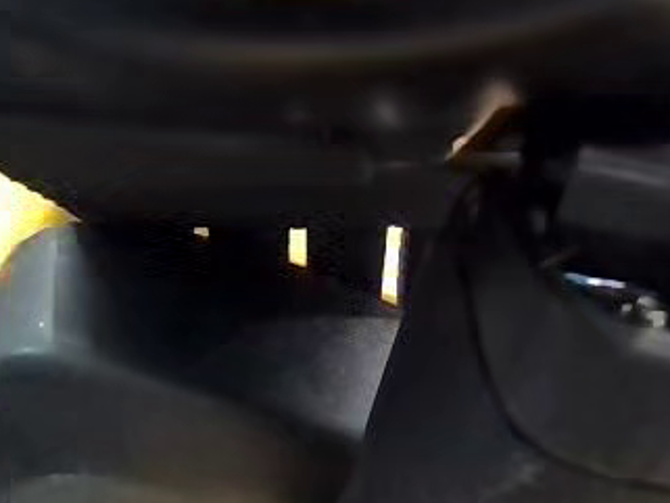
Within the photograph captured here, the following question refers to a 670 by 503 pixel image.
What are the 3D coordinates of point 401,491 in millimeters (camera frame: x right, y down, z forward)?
(8, 30, 77)

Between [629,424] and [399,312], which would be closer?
[629,424]

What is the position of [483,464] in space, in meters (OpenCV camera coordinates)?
(0.017, 0.024, 0.069)

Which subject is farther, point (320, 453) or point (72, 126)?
point (320, 453)

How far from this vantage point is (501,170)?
2.84 inches

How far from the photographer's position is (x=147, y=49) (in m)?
0.057

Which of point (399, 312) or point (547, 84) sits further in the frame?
point (399, 312)

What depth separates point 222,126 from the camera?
6.4 centimetres

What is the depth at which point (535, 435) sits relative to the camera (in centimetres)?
6.5

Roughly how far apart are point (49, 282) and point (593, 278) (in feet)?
0.233

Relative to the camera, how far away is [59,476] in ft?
0.278

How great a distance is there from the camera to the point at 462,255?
0.238 ft

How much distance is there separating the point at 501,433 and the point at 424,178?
3.0 cm

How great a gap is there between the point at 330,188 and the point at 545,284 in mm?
26

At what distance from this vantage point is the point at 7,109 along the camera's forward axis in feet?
0.204

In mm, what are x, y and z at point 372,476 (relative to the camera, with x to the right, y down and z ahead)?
(5, 30, 81)

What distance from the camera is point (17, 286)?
90mm

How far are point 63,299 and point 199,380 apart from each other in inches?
0.88

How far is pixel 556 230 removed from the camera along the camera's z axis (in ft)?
0.217

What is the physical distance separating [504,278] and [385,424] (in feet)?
0.087
